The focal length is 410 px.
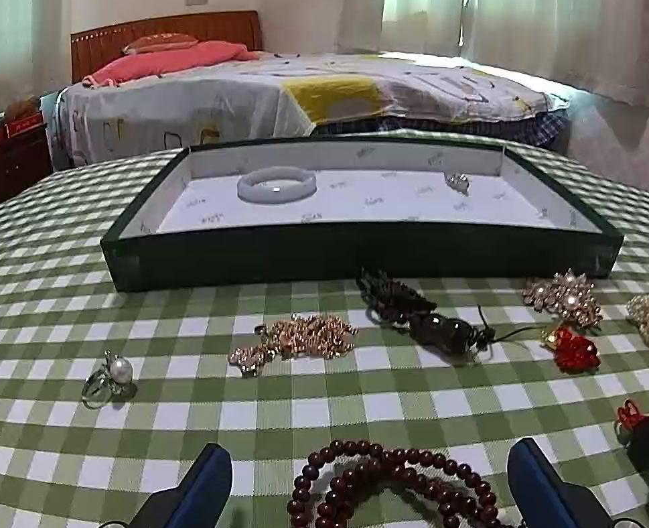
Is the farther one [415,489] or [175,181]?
[175,181]

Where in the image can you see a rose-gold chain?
[294,342]

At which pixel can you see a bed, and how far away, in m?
[297,99], 0.650 m

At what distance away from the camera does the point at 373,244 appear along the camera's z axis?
0.223 metres

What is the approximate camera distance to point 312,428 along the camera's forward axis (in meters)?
0.146

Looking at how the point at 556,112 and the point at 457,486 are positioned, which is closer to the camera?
the point at 457,486

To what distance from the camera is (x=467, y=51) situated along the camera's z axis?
1701 mm

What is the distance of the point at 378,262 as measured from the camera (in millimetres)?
230

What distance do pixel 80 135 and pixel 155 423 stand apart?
187.8cm

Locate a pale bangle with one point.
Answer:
(276,184)

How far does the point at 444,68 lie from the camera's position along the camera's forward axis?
1546mm

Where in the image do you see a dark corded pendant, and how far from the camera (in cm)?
(424, 317), 19.0 cm

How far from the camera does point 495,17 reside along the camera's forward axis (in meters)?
1.497

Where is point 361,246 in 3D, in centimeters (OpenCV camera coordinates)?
(2.0, -0.9, 22.3)

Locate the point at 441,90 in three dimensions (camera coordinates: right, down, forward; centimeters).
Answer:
(28.9, -46.8, 98.9)

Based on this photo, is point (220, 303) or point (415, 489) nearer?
point (415, 489)

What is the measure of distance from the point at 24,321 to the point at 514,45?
1.909m

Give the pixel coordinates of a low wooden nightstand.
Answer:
(9, 157)

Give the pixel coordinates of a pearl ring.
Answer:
(110,380)

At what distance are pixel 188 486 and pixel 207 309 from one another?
5.33 inches

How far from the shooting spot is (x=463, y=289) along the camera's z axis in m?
0.227

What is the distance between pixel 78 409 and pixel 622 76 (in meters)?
1.857

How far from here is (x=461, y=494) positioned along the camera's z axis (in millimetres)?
113
